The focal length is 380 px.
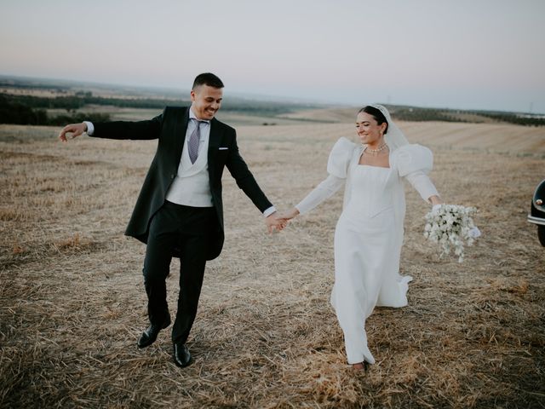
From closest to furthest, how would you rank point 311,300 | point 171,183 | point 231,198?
point 171,183
point 311,300
point 231,198

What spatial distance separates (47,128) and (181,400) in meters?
36.5

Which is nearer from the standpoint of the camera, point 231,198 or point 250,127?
point 231,198

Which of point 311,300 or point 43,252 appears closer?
point 311,300

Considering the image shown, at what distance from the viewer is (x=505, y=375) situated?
3.91 meters

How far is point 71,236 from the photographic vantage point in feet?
24.9

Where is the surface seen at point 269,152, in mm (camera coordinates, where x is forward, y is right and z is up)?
(23984, -186, 3220)

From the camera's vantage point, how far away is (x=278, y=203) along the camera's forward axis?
11164mm

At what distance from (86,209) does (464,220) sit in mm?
8790

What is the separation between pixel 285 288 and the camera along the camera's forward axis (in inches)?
229

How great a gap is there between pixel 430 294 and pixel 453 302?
339 millimetres

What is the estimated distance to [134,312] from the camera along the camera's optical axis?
194 inches

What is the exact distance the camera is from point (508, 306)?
5332 millimetres

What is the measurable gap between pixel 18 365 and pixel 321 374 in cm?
297

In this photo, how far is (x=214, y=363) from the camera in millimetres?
3998

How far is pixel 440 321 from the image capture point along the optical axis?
4926 mm

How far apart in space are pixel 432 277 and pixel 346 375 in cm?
327

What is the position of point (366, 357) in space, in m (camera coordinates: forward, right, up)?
(3.93, 0.96, -1.56)

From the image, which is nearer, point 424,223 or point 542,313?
point 542,313

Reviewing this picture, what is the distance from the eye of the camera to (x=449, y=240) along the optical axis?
3.89m

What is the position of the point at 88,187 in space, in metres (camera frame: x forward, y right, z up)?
(12.20, -5.86, 0.56)

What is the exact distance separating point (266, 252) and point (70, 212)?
205 inches

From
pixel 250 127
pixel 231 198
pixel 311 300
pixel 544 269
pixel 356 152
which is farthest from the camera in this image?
pixel 250 127
